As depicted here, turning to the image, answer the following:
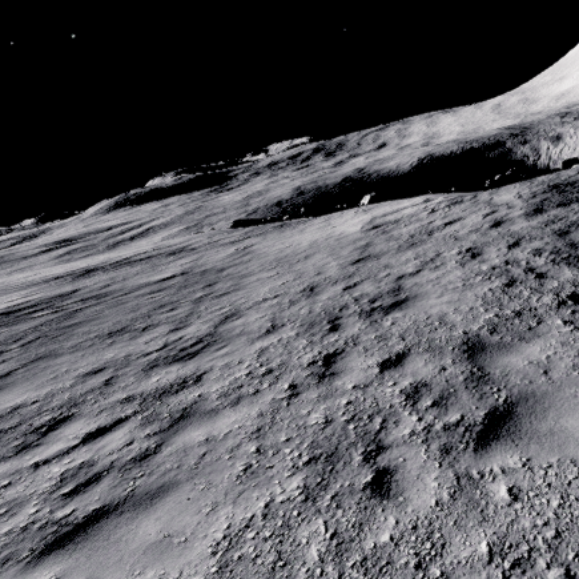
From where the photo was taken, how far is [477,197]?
1653 cm

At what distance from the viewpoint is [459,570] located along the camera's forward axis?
304 centimetres

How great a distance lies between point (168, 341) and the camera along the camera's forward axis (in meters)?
9.65

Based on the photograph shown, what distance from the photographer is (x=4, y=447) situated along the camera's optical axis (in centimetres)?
665

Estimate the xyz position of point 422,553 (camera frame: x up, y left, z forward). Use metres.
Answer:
(-1.91, -0.99, 3.25)

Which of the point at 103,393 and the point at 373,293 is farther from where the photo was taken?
the point at 373,293

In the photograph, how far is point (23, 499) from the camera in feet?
17.3

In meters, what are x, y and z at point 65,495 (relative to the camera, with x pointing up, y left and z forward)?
(-2.17, 2.35, 5.14)

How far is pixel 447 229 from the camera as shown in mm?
13043

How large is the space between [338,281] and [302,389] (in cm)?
509

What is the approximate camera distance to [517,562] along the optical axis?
2969 mm

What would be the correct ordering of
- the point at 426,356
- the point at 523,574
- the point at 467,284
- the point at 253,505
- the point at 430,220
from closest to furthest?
1. the point at 523,574
2. the point at 253,505
3. the point at 426,356
4. the point at 467,284
5. the point at 430,220

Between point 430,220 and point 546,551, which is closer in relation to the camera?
point 546,551

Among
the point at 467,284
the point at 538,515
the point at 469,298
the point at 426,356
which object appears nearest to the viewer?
the point at 538,515

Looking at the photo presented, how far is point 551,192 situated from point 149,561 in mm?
15462

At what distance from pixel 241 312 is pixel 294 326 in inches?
84.6

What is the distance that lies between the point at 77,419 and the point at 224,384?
7.15ft

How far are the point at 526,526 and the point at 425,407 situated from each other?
70.9 inches

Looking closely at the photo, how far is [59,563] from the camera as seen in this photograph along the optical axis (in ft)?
13.7

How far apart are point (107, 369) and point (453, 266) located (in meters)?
7.62

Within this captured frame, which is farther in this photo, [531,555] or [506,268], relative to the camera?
[506,268]

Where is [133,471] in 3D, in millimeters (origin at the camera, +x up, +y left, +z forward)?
(-1998, 1693, 5229)

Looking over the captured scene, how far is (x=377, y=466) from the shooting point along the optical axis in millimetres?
4242
